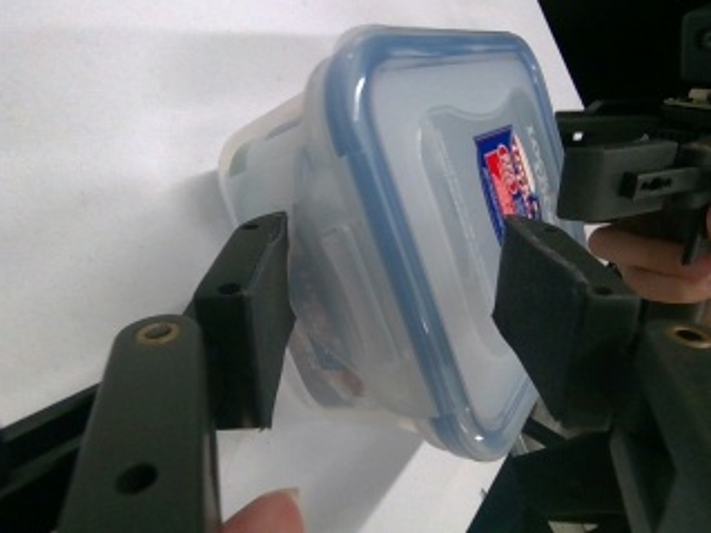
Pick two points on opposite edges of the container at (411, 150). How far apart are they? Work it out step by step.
Actual size ≈ 9.4 cm
Opposite edges: (354, 32), (470, 458)
Size in the image = sqrt((470 - 354)^2 + (458 - 32)^2) = 442 px
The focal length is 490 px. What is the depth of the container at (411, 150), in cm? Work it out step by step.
Depth = focal length * actual size / size in the image = 490 * 9.4 / 442 = 10.4 cm
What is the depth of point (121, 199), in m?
0.109
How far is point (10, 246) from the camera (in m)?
0.091
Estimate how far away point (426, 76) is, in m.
0.101
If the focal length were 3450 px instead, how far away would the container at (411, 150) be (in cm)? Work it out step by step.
Depth = focal length * actual size / size in the image = 3450 * 9.4 / 442 = 73.4 cm
